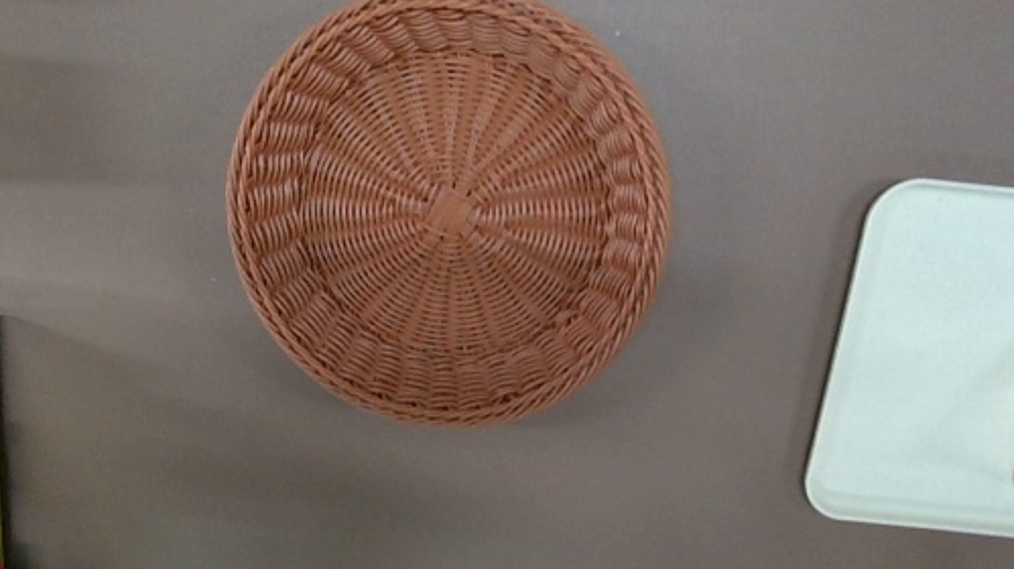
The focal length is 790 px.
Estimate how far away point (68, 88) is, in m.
0.561
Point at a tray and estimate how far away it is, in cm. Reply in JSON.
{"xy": [927, 364], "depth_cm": 58.5}
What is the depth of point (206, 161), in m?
0.570
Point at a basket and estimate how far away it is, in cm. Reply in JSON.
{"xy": [452, 206], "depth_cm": 55.5}
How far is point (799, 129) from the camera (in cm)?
54.4
